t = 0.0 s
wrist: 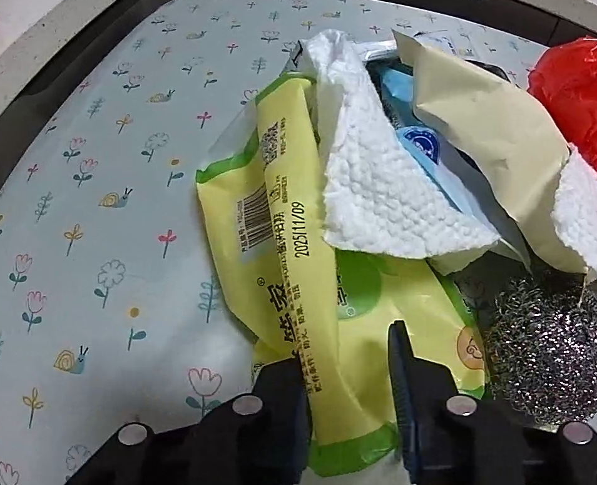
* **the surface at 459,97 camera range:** 14 cm
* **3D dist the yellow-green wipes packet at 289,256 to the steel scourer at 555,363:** 11 cm
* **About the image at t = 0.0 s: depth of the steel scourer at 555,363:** 12 cm
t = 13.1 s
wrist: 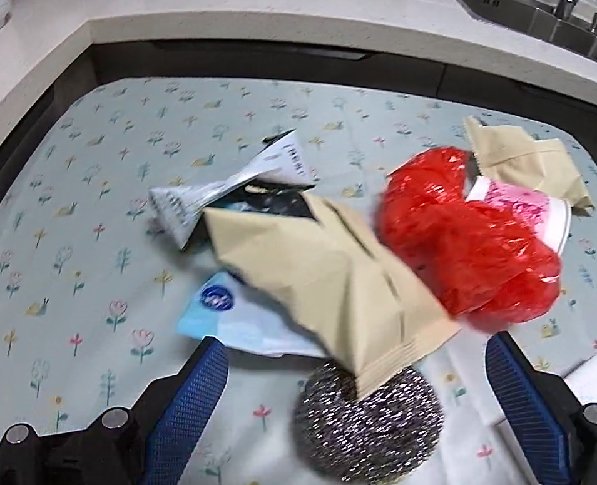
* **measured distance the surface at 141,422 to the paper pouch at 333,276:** 13 cm
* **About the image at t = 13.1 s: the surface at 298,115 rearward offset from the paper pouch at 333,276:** 20 cm
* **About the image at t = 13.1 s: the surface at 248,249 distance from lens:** 20 cm
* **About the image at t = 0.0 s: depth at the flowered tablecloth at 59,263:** 19 cm
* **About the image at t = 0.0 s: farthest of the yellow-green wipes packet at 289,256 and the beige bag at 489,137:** the beige bag
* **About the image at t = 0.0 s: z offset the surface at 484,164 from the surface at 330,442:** 4 cm
